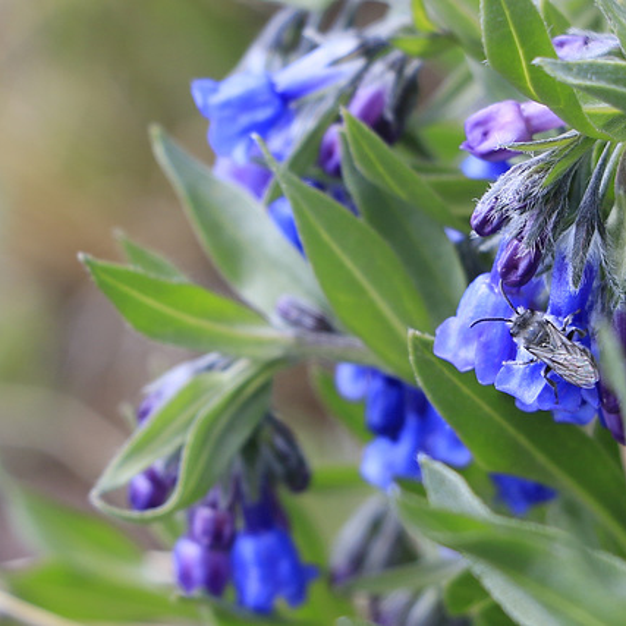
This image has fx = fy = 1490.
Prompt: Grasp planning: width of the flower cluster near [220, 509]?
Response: 16 mm.

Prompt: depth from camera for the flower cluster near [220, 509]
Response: 161 mm.

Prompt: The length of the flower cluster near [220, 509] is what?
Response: 28 mm.

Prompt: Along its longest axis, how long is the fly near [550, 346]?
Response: 11 mm.

